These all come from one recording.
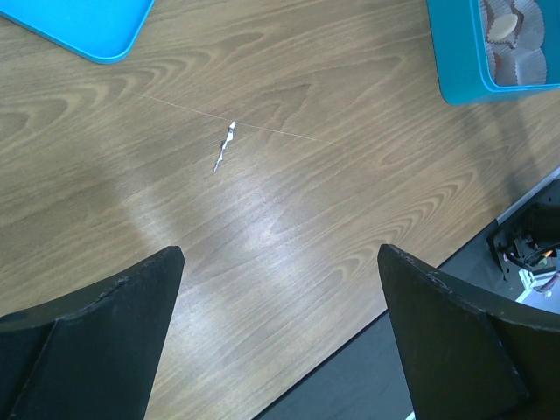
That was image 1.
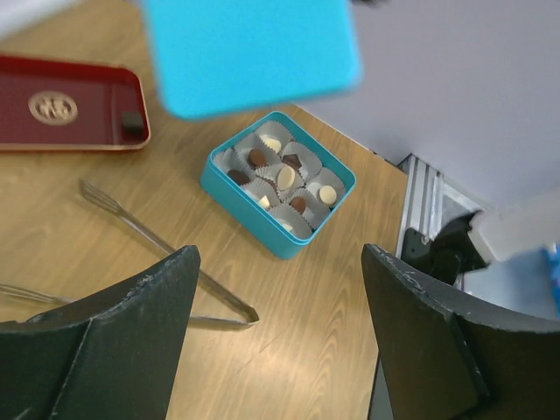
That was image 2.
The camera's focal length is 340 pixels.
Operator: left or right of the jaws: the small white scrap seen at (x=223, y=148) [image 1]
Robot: That's left.
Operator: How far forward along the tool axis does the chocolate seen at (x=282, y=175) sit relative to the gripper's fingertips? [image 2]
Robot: 30.2 cm or so.
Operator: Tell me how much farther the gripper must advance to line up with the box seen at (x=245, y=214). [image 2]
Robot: Roughly 22.2 cm.
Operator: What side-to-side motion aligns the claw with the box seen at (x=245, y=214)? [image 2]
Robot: About 5.0 cm left.
